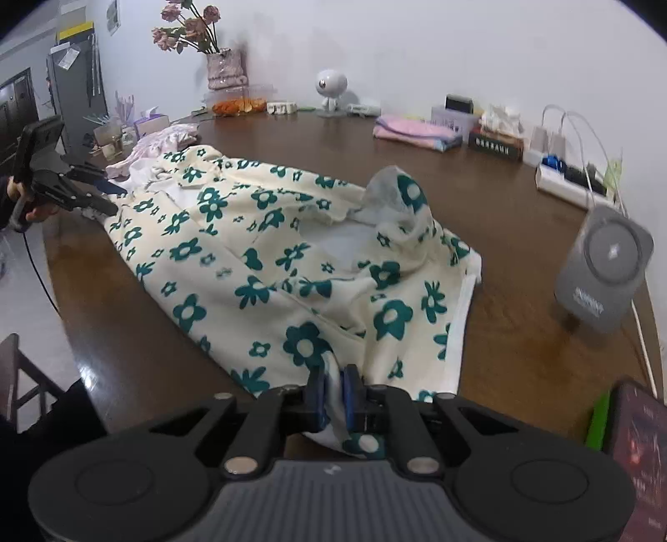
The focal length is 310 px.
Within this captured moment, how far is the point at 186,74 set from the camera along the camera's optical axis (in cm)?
103.8

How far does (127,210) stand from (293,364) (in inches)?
13.57

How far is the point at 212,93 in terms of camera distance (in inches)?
33.33

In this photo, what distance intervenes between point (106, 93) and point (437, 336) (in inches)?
121.87

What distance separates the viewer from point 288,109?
741mm

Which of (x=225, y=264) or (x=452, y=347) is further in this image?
(x=225, y=264)

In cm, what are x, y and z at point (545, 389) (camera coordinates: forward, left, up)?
(16.6, -14.0, -5.8)

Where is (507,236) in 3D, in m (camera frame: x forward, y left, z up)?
(0.291, -0.184, 0.070)

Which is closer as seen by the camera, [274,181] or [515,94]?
[274,181]

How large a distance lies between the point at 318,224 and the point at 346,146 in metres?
0.291

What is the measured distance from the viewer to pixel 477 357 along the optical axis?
186 mm

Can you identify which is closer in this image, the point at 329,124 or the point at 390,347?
the point at 390,347

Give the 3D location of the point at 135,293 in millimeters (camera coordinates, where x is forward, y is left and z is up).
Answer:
(241, 180, 8)

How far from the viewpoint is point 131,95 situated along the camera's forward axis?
1.428 meters

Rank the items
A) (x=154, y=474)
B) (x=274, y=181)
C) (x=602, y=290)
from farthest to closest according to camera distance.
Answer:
1. (x=274, y=181)
2. (x=602, y=290)
3. (x=154, y=474)

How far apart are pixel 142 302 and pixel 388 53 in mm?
764

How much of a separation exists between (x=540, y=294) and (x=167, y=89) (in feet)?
5.939

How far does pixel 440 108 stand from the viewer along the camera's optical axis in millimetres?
546

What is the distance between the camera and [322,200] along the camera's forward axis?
294 millimetres

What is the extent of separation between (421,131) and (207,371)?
1.771 feet

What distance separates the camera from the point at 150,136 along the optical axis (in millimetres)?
594

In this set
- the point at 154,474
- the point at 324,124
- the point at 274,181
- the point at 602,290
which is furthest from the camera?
the point at 324,124

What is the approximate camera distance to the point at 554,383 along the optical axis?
6.65 inches
